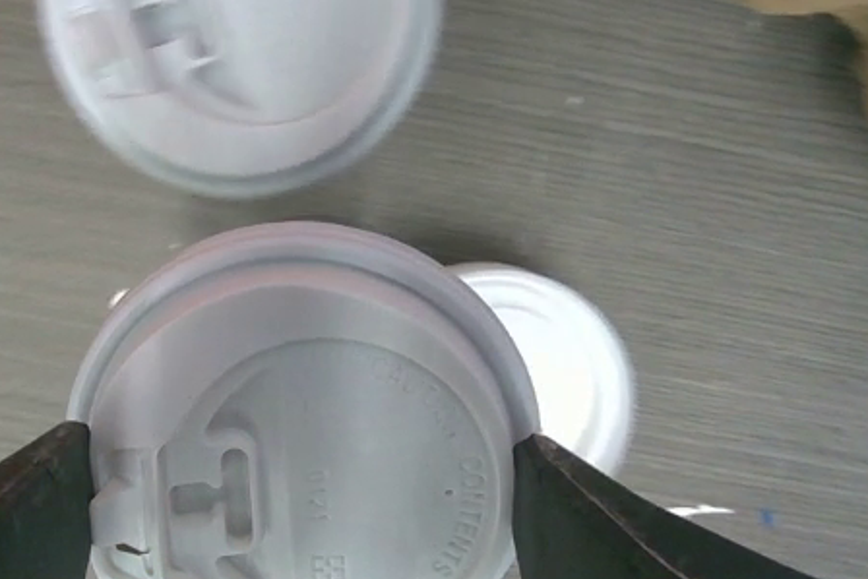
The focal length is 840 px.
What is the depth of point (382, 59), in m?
0.183
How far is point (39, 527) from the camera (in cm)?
11.5
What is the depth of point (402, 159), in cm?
29.0
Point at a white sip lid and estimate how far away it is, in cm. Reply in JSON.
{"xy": [568, 341], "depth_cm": 26.5}
